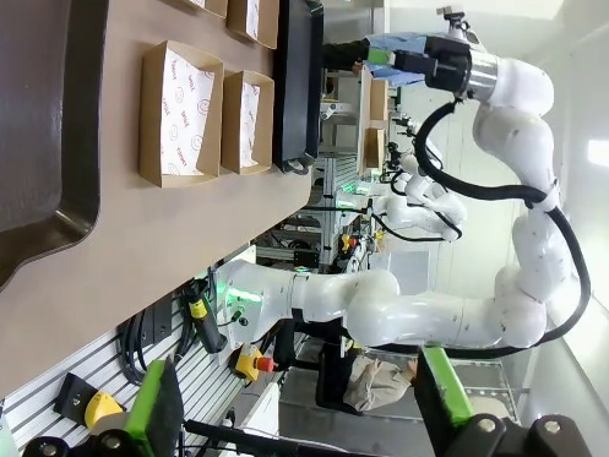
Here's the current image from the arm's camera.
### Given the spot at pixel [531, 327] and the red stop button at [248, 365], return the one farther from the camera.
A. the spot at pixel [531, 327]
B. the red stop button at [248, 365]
B.

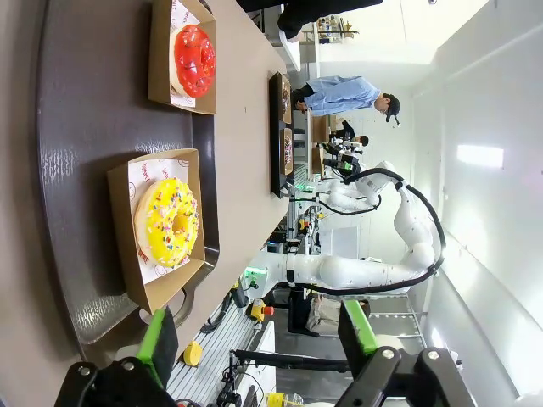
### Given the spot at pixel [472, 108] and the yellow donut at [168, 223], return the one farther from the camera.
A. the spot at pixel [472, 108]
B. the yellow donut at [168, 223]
A.

